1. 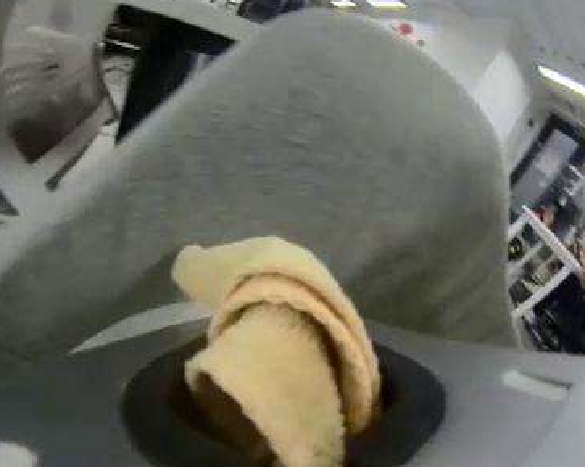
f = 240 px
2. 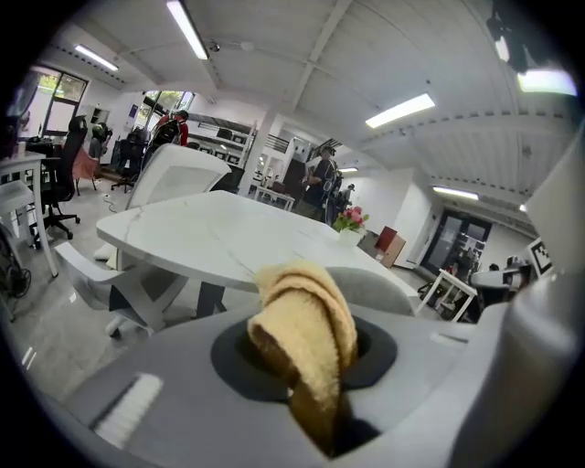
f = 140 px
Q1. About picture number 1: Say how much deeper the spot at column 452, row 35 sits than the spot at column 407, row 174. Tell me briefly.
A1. Looks like 102.6 in.

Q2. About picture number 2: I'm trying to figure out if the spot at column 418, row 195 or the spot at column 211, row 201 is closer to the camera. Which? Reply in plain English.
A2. The spot at column 211, row 201, by the look of it.

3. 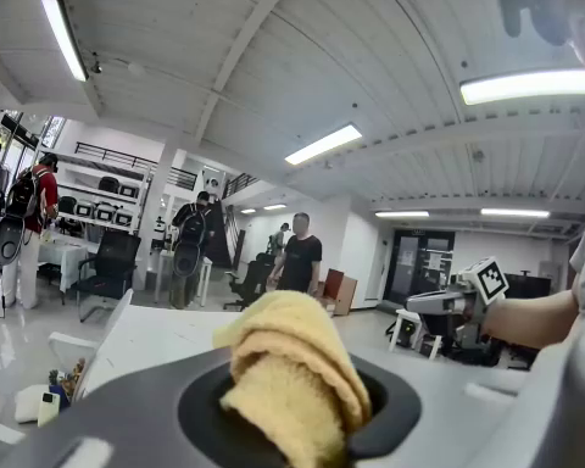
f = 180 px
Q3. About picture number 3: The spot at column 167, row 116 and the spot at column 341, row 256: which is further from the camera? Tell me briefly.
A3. Probably the spot at column 341, row 256.

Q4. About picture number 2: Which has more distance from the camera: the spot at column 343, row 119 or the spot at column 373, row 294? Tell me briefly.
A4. The spot at column 343, row 119, I'd say.

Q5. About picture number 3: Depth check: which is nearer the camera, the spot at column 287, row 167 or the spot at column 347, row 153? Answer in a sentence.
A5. The closer one is the spot at column 347, row 153.

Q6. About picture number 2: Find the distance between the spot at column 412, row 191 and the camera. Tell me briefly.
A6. About 117.9 in from the camera.

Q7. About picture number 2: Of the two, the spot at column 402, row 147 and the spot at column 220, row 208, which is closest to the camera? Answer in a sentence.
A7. The closer one is the spot at column 220, row 208.

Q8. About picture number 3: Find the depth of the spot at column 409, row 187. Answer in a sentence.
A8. The camera is 125.1 in from the spot at column 409, row 187.

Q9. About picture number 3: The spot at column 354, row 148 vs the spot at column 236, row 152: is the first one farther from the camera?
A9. No.

